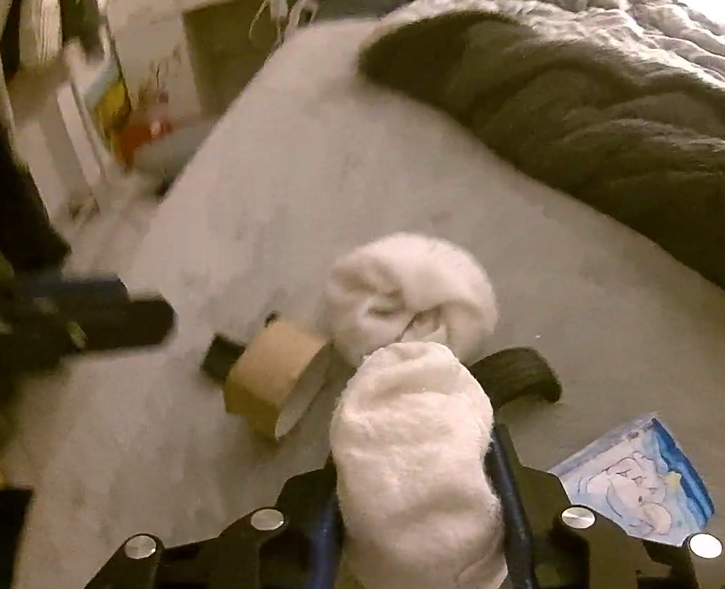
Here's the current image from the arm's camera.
Range to the white wad located at (409, 293)? (Unit: centimetres) A rough figure will do. Spell it out.
Seventeen centimetres
Find out if the blue wrapper located at (636, 484) is farther than 8 centimetres from the camera
Answer yes or no.
Yes
Which is the more faraway one, the cardboard roll located at (271, 385) or the surface at (657, 273)?
The surface at (657, 273)
What is the distance between the black strap located at (516, 381) and the blue wrapper located at (636, 484), measured point to point? (Unit: centimetres) A rough figure will do. Spell it out.
Six centimetres
